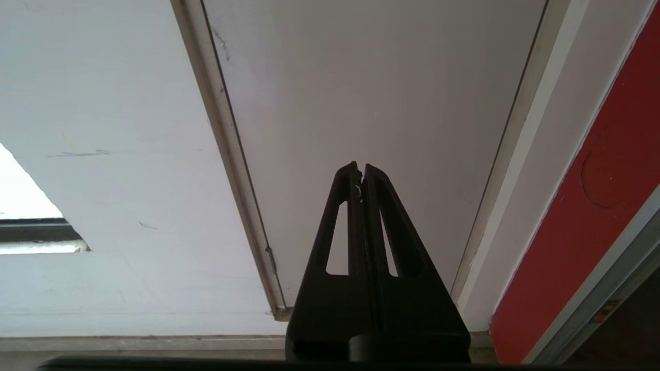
Check: point [440, 71] nearer than 20 centimetres to camera?
Answer:
No
Say which is nearer to the lens: point [285, 93] or point [190, 319].
Answer:
Point [285, 93]
depth of point [351, 79]
(Unit: centimetres)
Answer:
Approximately 56.6 centimetres
closer one? point [467, 176] / point [597, 80]
Answer:
Point [597, 80]
From the camera, how far is point [313, 141]? (Unit: centimetres)
Answer:
Approximately 65.0 centimetres
How far is point [597, 80] to point [351, 79]? (Unit: centimetres)
Answer:
Approximately 38.7 centimetres
